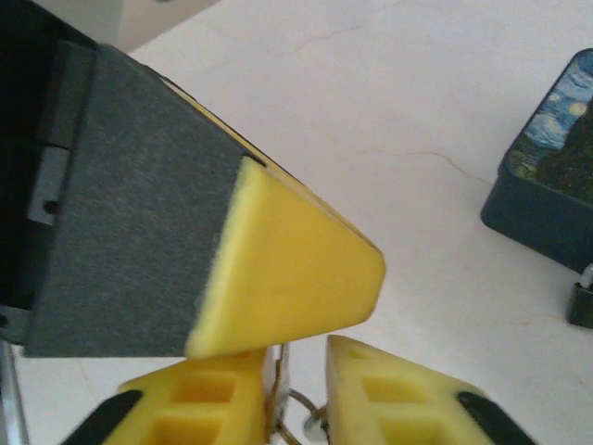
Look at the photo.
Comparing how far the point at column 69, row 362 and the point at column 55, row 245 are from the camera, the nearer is the point at column 55, row 245.
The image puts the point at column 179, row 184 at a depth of 58 mm.
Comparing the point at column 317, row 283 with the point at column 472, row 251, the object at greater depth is the point at column 472, row 251.
